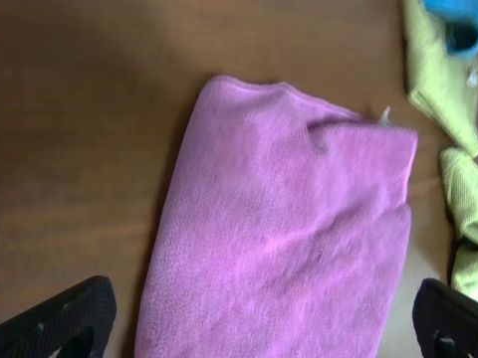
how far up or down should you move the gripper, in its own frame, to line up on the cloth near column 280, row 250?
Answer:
The gripper should go 7.2 cm down.
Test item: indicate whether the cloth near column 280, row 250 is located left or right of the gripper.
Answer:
My answer: right.
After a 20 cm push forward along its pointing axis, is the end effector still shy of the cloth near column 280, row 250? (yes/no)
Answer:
no
